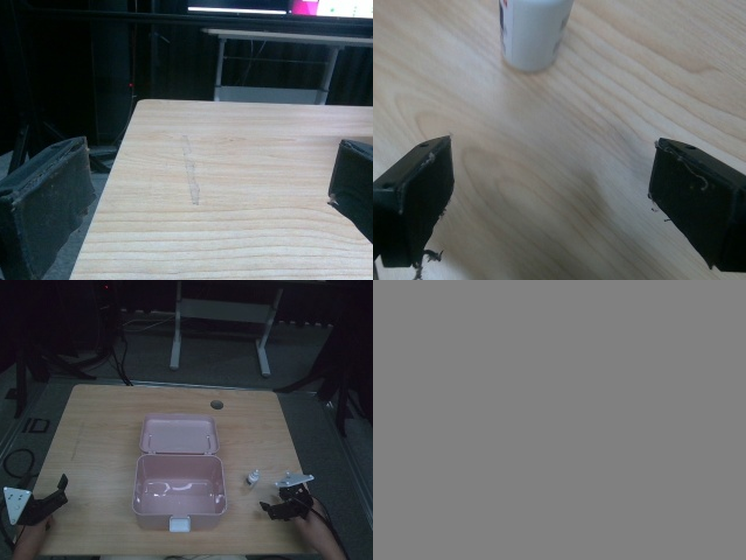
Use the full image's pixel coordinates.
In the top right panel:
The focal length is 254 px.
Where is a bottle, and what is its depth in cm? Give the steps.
Pixel: (534, 32)
Edge pixels: (500, 36), (562, 36)
Size in pixels = 562 - 500 = 62 px
Real size ≈ 2.9 cm
Depth = focal length · real size / size in pixels = 254 · 2.9 / 62 = 11.9 cm
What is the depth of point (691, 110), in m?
0.138
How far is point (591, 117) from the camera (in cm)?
13.2
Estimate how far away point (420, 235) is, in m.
0.071
